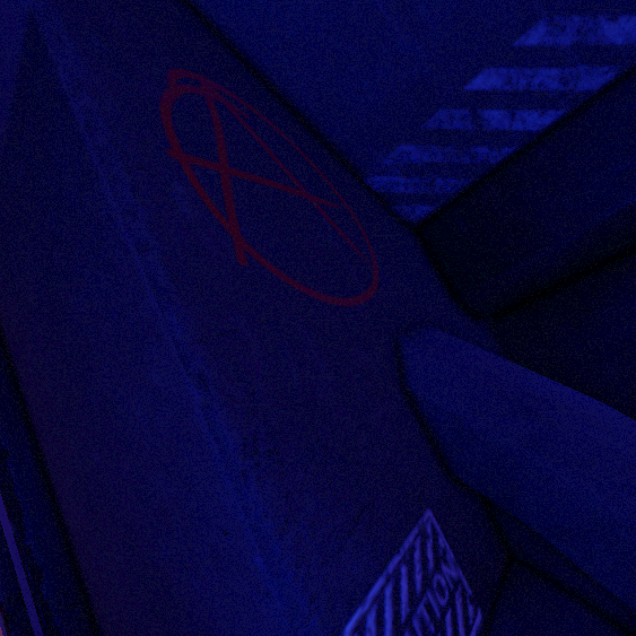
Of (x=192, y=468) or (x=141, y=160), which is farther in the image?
(x=141, y=160)

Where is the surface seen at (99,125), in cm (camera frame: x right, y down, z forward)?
(-100, -88, 169)

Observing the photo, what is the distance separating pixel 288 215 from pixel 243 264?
70cm

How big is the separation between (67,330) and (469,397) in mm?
2519

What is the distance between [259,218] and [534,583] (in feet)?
9.30

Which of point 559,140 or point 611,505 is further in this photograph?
point 559,140

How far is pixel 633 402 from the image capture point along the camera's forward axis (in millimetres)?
3471

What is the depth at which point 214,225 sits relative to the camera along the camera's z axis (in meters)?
1.90

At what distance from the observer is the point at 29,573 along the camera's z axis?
8.60ft

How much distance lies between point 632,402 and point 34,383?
5272 mm

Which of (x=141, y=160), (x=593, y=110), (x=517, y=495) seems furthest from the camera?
(x=593, y=110)

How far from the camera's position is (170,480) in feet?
5.38

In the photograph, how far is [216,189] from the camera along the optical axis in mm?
2056

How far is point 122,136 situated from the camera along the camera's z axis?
5.77ft

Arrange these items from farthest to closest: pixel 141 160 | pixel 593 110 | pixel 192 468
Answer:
1. pixel 593 110
2. pixel 141 160
3. pixel 192 468

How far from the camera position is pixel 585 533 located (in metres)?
1.90

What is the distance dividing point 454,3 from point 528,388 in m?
2.81

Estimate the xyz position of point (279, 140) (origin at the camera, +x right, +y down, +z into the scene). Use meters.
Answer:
(-0.30, -1.38, 2.87)

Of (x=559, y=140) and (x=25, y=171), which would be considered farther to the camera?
(x=559, y=140)

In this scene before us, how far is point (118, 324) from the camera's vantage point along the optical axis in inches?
68.6

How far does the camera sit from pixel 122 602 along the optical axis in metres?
2.26

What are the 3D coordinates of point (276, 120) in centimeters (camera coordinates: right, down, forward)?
(-34, -161, 300)

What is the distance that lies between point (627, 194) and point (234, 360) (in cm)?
348
